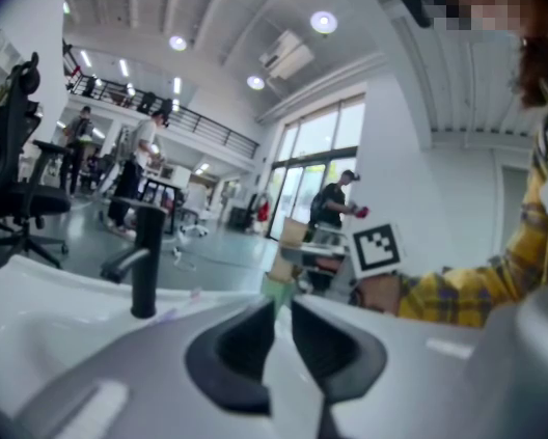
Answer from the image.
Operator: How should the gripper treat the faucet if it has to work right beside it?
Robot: Keep clear of the spout and don't pull on it, since it's a fixed fitting.
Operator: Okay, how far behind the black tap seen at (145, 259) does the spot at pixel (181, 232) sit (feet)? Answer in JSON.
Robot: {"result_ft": 7.5}
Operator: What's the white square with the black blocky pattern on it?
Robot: It's a fiducial marker, like an ArUco tag.
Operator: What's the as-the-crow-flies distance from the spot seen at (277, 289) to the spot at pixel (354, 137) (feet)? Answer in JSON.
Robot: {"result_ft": 12.8}
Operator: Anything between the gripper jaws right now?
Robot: No, nothing in them
